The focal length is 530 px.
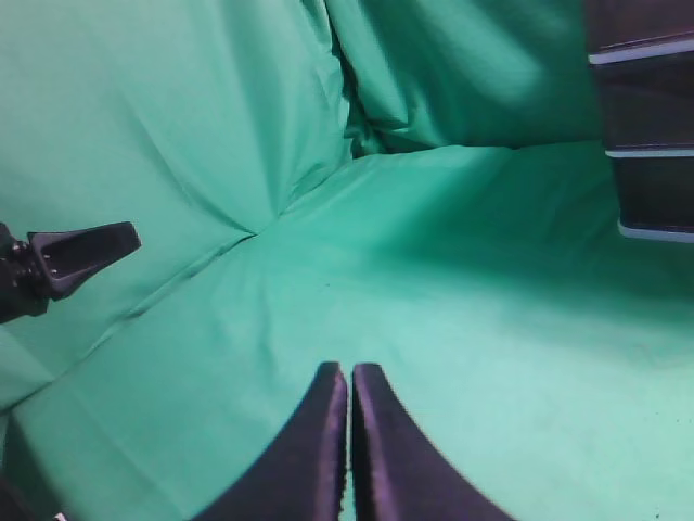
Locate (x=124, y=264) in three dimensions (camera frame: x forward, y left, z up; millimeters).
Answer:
(838, 353, -37)

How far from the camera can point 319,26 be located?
97.5 cm

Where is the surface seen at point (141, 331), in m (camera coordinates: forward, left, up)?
(0.817, 0.317, -0.138)

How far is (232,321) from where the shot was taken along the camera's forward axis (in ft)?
2.422

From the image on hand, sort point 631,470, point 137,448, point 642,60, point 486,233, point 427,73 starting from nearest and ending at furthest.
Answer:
point 631,470, point 642,60, point 137,448, point 486,233, point 427,73

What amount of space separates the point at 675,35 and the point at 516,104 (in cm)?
44.4

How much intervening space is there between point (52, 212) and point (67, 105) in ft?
0.488

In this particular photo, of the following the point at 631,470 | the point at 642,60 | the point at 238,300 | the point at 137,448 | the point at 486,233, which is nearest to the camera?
the point at 631,470

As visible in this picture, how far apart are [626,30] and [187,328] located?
2.105ft

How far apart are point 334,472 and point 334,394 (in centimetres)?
1.8

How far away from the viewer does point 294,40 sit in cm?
93.5

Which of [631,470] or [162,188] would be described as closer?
[631,470]

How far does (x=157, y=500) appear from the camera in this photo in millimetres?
500

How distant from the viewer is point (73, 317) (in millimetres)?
804

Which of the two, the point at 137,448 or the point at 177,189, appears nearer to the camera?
the point at 137,448

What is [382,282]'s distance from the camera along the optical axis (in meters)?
0.680

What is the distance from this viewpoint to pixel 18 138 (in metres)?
0.705

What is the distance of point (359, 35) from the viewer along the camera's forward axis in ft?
3.212

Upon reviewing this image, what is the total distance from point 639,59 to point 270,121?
630mm

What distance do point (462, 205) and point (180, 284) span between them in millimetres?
484

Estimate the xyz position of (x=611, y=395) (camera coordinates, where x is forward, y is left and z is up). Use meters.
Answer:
(0.406, -0.198, -0.117)

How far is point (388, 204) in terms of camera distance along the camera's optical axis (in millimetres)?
886
